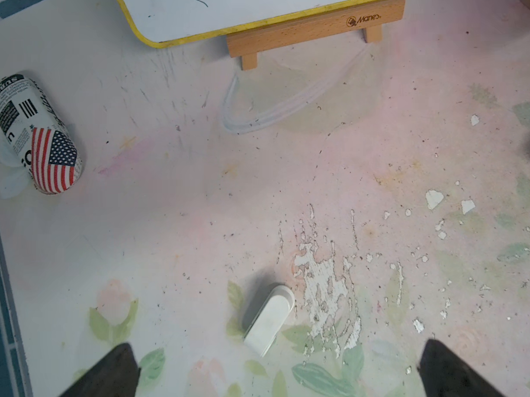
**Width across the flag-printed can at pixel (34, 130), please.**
The flag-printed can at pixel (34, 130): about 0.064 m.

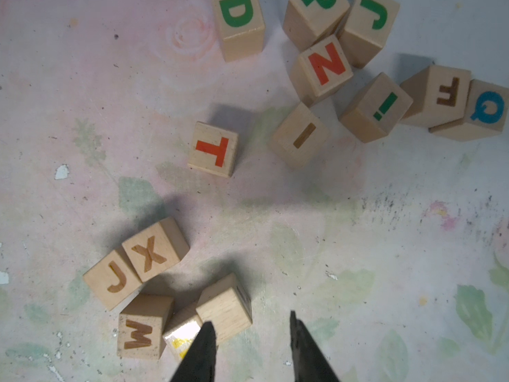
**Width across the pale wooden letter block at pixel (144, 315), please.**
The pale wooden letter block at pixel (144, 315): about 0.031 m.

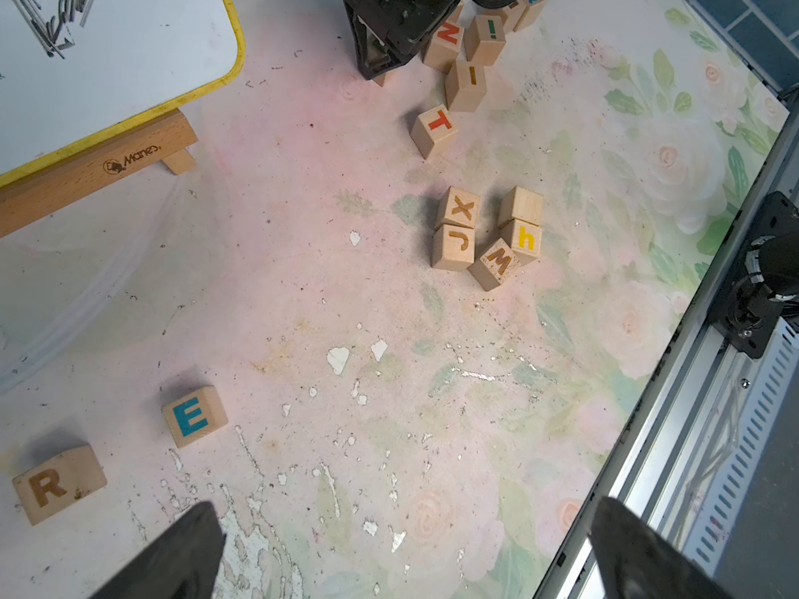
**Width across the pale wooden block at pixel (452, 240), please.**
The pale wooden block at pixel (452, 240): about 0.035 m.

